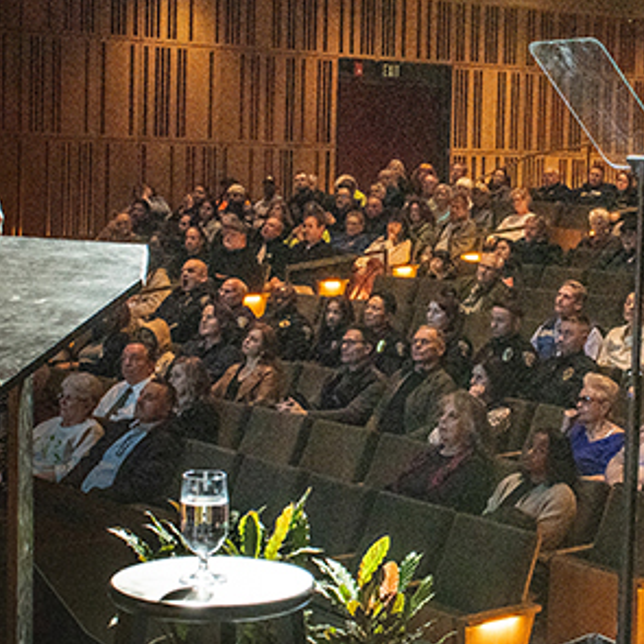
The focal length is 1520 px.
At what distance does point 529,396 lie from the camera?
204 inches

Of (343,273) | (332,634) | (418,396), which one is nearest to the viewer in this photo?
(332,634)

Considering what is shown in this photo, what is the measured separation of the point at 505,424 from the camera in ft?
16.1

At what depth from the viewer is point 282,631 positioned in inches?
60.7

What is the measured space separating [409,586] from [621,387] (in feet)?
8.09

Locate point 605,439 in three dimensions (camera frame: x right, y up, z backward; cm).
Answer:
(85, -35, -453)

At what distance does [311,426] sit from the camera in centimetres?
490

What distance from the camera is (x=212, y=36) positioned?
39.8ft

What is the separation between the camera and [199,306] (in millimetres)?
6886

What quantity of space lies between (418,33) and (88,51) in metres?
3.09

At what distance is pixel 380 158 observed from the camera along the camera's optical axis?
13.1 meters

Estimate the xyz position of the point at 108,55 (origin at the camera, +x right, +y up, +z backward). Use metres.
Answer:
(-1.63, 2.03, -11.60)

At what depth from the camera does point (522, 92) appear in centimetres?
1369

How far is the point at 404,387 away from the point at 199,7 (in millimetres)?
7267

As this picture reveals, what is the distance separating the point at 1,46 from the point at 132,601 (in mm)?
10192

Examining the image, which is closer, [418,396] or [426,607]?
[426,607]

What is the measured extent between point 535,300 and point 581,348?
3.58 ft

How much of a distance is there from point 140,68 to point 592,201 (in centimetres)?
384

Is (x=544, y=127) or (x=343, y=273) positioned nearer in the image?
(x=343, y=273)

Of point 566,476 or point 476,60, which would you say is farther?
point 476,60

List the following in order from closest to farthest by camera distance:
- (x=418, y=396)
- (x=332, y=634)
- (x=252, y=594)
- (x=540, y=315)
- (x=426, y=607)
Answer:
1. (x=252, y=594)
2. (x=332, y=634)
3. (x=426, y=607)
4. (x=418, y=396)
5. (x=540, y=315)

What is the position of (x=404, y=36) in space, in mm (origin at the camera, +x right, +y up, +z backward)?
(718, 2469, -13069)

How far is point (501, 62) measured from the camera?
13.6 metres
